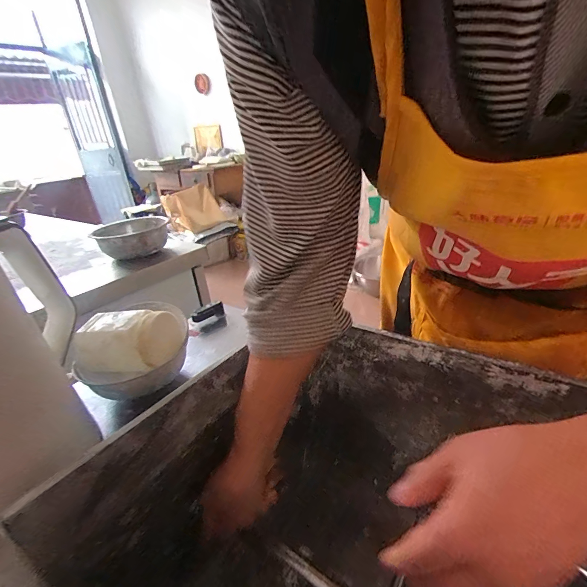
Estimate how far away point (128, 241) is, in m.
0.86
